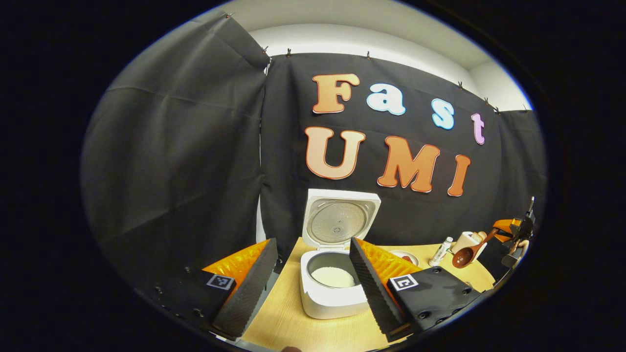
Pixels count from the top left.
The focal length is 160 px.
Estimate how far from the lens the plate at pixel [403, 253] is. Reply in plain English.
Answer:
From the viewpoint of this photo, the plate at pixel [403, 253] is 60.4 cm away.
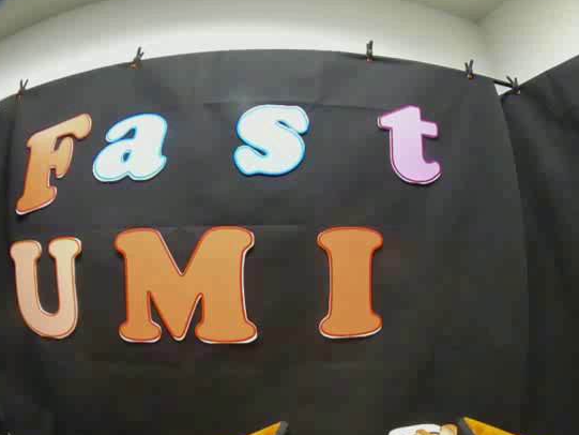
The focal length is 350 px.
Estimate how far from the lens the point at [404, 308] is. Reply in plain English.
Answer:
From the viewpoint of this photo, the point at [404, 308] is 80.4 cm away.
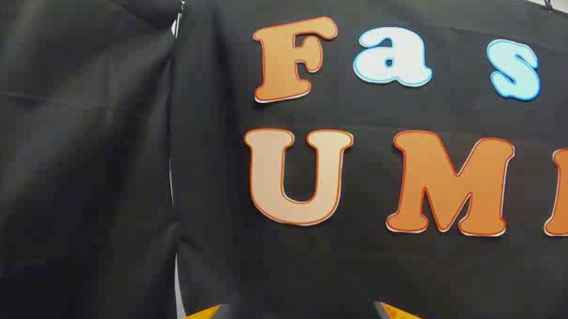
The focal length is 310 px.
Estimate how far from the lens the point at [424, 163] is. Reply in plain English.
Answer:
From the viewpoint of this photo, the point at [424, 163] is 73.3 cm away.
